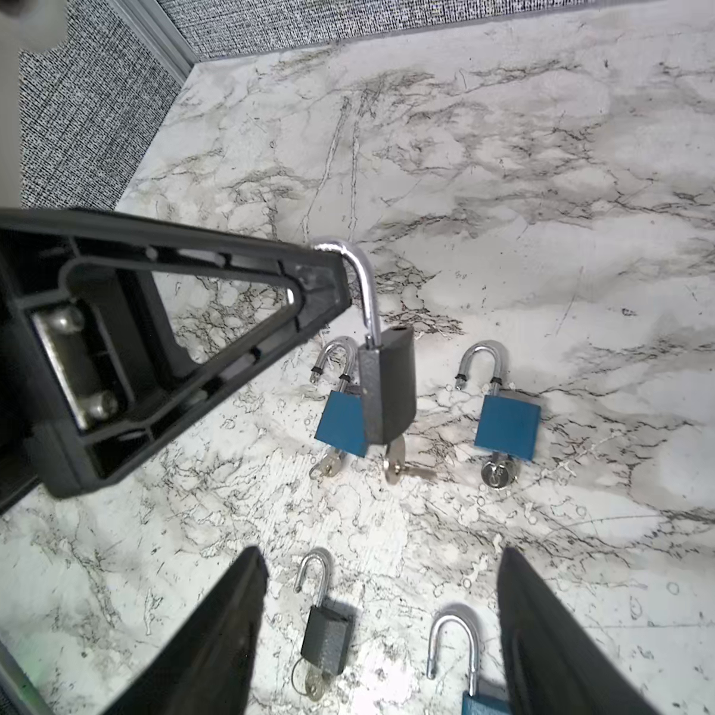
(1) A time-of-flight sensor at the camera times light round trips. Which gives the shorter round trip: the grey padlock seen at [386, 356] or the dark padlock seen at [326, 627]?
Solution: The grey padlock.
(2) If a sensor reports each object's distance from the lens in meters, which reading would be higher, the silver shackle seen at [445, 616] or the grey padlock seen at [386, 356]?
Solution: The silver shackle.
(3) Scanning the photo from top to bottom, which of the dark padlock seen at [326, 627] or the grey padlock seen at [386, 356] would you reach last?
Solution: The dark padlock.
